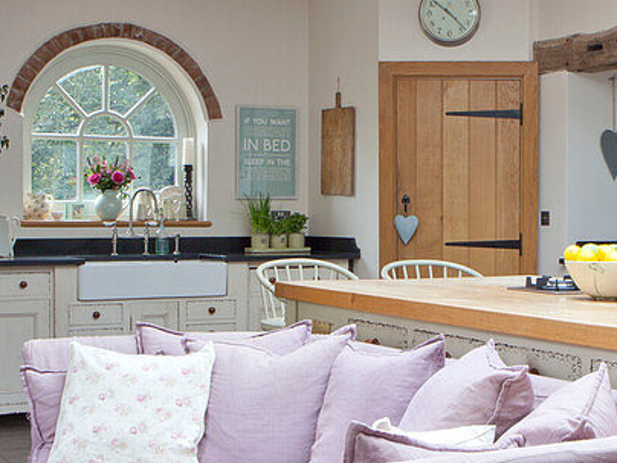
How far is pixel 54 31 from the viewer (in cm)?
693

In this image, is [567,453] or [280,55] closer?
[567,453]

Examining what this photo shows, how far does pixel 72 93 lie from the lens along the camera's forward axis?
7.19m

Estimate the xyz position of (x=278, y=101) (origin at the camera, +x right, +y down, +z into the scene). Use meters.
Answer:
(-0.19, -0.86, 7.54)

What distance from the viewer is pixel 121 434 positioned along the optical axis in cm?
316

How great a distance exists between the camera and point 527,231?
6.42 m

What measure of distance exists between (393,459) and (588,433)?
46cm

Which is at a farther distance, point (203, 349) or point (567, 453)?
point (203, 349)

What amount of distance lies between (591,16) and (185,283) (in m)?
2.72

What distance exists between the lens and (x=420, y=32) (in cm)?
656

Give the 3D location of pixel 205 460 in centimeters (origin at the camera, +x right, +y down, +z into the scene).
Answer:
(-27, 62, 314)

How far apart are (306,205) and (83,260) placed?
1.72 metres

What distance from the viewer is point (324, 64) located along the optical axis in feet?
24.0

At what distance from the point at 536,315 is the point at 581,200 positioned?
356 centimetres

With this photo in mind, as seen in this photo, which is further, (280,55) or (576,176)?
(280,55)

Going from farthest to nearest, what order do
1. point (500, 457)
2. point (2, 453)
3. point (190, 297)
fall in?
point (190, 297) > point (2, 453) > point (500, 457)

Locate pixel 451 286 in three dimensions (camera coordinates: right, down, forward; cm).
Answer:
(50, 19, 398)

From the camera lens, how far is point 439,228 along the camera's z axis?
6.60m

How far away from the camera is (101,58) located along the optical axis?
724cm

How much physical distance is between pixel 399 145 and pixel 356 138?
37cm

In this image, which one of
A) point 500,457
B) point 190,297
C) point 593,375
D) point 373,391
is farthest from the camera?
point 190,297

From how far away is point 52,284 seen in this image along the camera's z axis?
249 inches

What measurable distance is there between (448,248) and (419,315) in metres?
3.22
